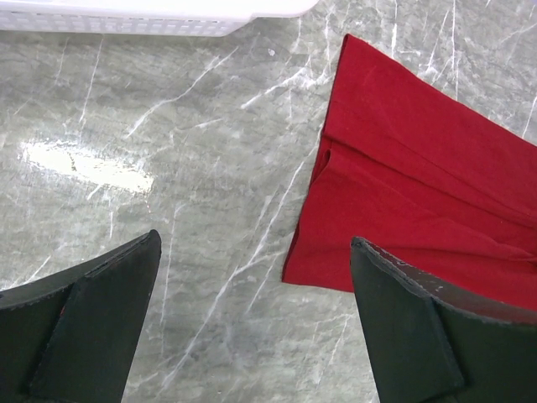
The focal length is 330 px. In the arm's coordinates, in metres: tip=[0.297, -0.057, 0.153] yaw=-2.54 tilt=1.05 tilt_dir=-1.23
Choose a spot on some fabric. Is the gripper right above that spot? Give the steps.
Fabric: pixel (418, 176)
Going straight down, the gripper lands at: (192, 240)
Gap right in the picture ≈ 0.250 m
Gap up in the picture ≈ 0.075 m
Picture right, in the arm's axes = (cos(yaw), sin(yaw)) = (cos(-2.54), sin(-2.54)) = (-0.824, -0.566)
Picture up, in the arm's axes = (-sin(yaw), cos(yaw)) = (0.566, -0.824)
Move = gap right × picture right + gap up × picture up = 0.250 × (-0.824, -0.566) + 0.075 × (0.566, -0.824) = (-0.164, -0.203) m
New position = tip + move = (0.297, -0.057) + (-0.164, -0.203) = (0.133, -0.260) m
Length of the move = √((-0.164)² + (-0.203)²) = 0.261 m
Lined up (within 0.02 m)? 0.261 ≥ 0.02, so no
